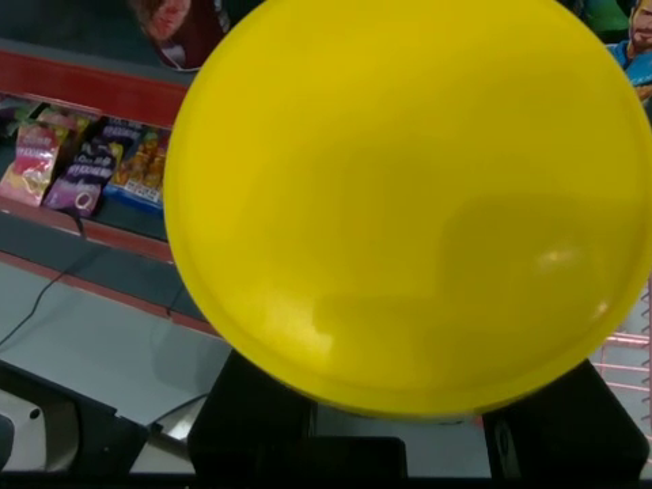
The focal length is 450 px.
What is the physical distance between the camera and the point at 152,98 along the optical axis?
1.250ft

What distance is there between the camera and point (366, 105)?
2.96 inches

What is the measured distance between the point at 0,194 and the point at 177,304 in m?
0.468

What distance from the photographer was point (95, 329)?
4.307 ft

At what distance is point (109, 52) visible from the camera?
0.399m

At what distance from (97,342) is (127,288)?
0.597 ft

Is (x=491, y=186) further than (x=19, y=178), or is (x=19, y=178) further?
(x=19, y=178)

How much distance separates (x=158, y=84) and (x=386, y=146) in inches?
13.84

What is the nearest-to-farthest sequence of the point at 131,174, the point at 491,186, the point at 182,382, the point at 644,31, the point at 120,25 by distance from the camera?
1. the point at 491,186
2. the point at 644,31
3. the point at 120,25
4. the point at 131,174
5. the point at 182,382

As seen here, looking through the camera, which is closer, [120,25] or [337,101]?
[337,101]

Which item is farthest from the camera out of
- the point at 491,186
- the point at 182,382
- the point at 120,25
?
the point at 182,382

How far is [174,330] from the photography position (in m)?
1.270

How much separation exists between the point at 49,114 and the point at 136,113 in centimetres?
69.2

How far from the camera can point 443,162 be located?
7.0 cm

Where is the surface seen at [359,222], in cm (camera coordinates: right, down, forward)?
(0.5, -0.3, 7.1)

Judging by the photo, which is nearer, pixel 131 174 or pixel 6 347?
pixel 131 174

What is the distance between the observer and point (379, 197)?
7.1 centimetres

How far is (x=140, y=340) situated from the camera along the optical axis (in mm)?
1279

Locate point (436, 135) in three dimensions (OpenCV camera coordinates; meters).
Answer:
(0.018, -0.018, 0.072)

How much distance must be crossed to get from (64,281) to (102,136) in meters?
0.622

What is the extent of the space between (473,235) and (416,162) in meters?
0.015

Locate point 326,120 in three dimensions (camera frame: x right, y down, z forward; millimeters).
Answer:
(0, -21, 76)

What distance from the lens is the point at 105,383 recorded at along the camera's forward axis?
4.116 ft
